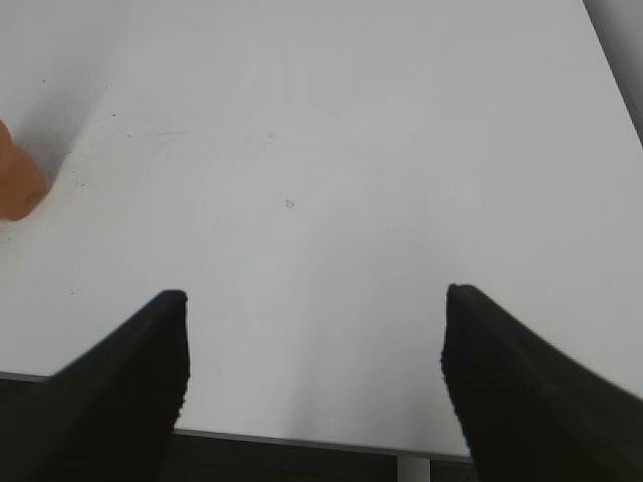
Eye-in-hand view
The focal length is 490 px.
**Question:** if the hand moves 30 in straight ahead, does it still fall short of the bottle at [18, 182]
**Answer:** No.

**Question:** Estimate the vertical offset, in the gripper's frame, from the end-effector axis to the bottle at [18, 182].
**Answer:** 2.4 in down.

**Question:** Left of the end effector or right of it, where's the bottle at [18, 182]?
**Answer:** Left.

